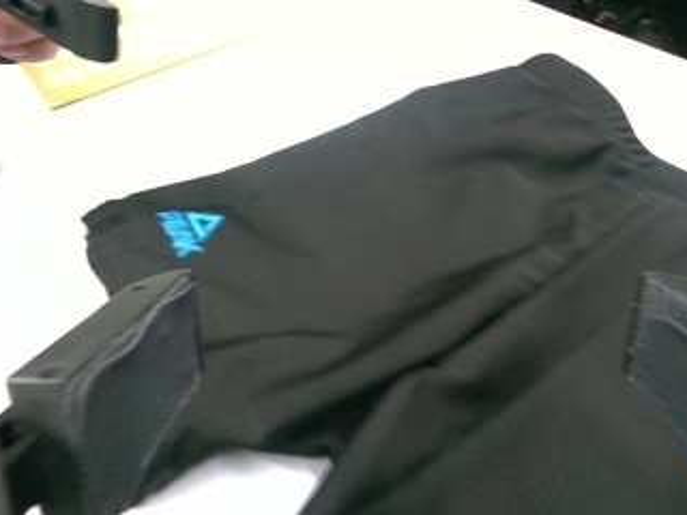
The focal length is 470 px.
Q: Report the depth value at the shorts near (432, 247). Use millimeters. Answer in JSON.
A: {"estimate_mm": 243}
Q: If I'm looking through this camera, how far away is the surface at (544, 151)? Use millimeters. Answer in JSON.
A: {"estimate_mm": 271}
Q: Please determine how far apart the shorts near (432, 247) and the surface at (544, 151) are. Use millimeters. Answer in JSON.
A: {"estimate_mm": 98}
